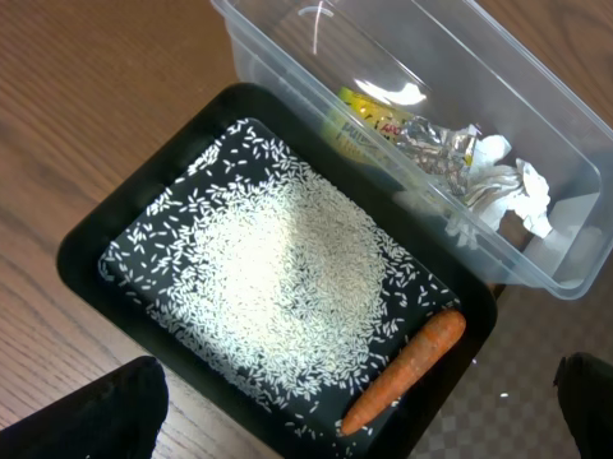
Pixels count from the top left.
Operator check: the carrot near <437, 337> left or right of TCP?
right
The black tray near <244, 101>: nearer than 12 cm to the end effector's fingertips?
no
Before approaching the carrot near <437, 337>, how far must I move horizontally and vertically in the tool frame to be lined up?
right 6.1 cm, then down 14.4 cm
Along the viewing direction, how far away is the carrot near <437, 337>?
about 32.1 cm
